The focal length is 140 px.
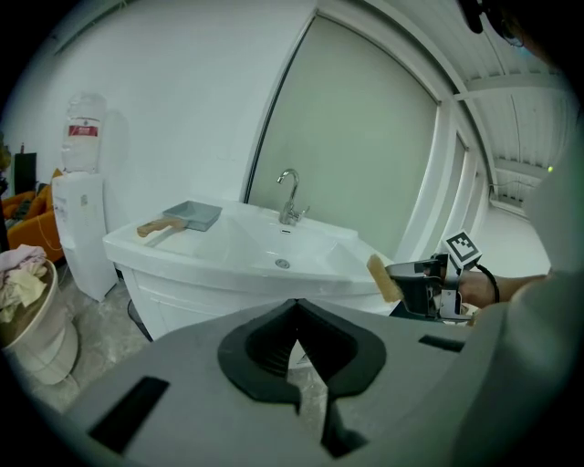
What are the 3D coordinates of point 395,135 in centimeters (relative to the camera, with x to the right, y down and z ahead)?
(86.6, -82.8, 86.8)

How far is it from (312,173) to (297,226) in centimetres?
39.2

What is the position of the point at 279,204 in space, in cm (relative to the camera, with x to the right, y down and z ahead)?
(-9.1, -18.0, 87.8)

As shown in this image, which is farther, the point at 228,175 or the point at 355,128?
the point at 355,128

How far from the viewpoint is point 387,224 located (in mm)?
1150

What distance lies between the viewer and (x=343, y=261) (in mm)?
649

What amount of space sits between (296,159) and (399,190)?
3.234ft

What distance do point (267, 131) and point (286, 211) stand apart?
0.516m

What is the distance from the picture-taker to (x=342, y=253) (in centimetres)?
68.2

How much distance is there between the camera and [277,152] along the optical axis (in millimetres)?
772

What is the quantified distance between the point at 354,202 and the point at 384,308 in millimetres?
761

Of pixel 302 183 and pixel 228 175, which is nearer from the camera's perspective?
pixel 228 175

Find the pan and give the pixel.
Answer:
(187, 216)

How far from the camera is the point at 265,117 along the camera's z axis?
0.647 metres

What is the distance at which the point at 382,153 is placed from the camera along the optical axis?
903mm

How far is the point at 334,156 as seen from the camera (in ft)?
2.769

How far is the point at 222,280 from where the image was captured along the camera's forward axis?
9.94 inches

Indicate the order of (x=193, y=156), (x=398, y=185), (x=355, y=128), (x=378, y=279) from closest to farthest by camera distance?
(x=378, y=279)
(x=193, y=156)
(x=355, y=128)
(x=398, y=185)
